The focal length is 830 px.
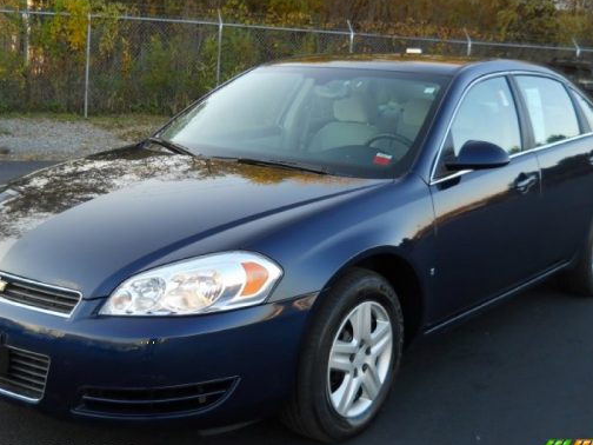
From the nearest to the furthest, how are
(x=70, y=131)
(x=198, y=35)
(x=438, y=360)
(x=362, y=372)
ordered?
1. (x=362, y=372)
2. (x=438, y=360)
3. (x=70, y=131)
4. (x=198, y=35)

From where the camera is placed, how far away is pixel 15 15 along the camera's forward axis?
14411 millimetres

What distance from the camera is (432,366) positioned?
4269 millimetres

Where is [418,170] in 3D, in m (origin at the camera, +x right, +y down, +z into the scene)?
(0.56, -0.24, 3.80)

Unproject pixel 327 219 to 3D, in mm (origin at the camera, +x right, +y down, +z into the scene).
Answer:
(124, -12, 3294)

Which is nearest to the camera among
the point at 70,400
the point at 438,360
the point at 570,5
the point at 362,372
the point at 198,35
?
the point at 70,400

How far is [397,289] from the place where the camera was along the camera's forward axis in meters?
3.73

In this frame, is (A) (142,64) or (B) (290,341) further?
(A) (142,64)

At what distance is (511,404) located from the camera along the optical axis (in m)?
3.86

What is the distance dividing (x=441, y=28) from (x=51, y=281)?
726 inches

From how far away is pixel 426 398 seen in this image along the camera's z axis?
389 cm

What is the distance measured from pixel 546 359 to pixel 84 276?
263 centimetres

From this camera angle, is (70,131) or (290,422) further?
(70,131)

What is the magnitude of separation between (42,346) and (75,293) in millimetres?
212

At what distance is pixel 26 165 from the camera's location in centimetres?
1054

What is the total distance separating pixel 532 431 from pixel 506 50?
1713 cm

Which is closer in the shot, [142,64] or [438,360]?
[438,360]

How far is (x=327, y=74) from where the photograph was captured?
456 centimetres

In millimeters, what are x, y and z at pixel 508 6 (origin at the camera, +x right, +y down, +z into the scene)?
(6503, -6614, 25314)

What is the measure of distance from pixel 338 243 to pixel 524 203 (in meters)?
1.55

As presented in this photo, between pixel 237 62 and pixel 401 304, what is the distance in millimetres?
13373

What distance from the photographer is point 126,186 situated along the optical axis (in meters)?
3.69

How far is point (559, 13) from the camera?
25734mm
